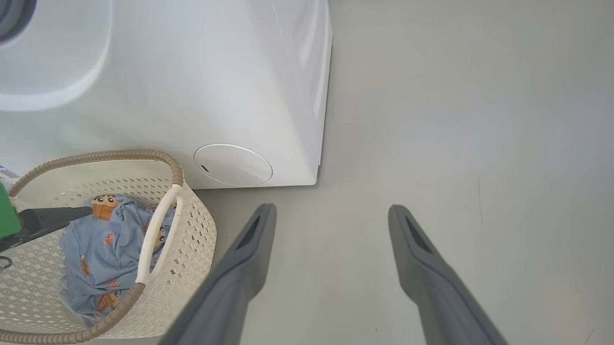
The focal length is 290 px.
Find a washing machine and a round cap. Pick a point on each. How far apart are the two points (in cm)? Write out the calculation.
Washing machine: at (195, 56), depth ≈ 25.0 cm
Round cap: at (232, 164), depth ≈ 39.1 cm
Difference in the image plane ≈ 9.6 cm
Depth difference = 39.1 - 25.0 = 14.1 cm
Distance = √(difference in the image plane² + depth difference²) = √(9.6² + 14.1²) = 17.1 cm
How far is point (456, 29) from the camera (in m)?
0.61
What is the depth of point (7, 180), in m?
0.48
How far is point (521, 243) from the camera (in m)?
0.35
